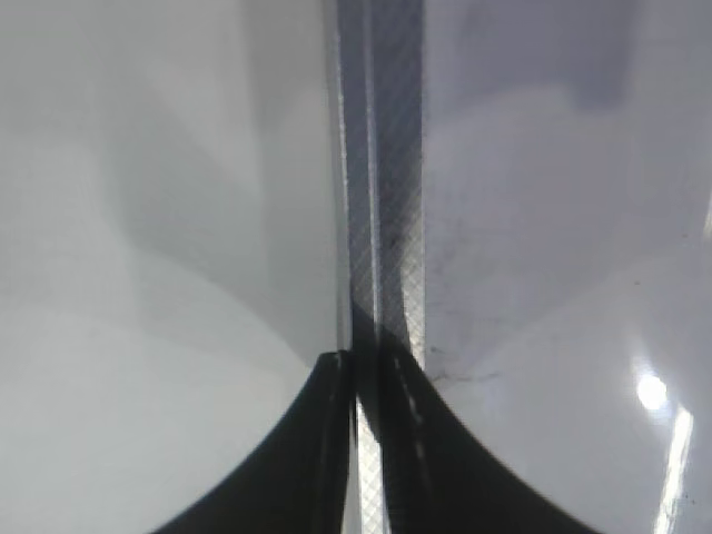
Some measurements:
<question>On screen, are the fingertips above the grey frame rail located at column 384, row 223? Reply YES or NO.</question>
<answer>NO.</answer>
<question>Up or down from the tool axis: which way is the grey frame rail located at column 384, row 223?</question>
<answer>Move up.</answer>
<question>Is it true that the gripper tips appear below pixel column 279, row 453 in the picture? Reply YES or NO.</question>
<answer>NO.</answer>
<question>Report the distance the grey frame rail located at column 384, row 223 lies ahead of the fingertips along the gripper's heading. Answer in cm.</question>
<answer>Still 1.2 centimetres.</answer>
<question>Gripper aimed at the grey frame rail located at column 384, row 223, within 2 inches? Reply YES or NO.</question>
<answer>YES</answer>
